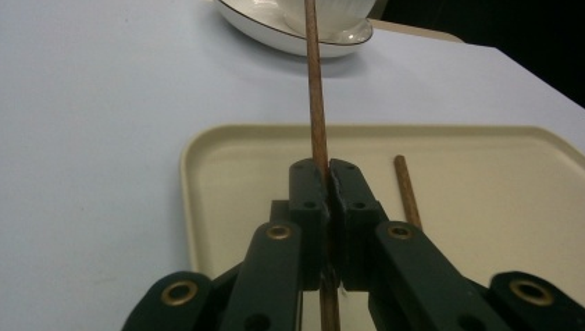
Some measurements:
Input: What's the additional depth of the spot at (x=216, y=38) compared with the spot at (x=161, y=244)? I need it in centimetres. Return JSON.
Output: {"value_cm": 15.0}
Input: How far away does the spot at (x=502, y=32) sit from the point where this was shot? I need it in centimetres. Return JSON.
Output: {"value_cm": 106.0}
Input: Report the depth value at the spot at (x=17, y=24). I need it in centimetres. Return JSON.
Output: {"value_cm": 21.6}
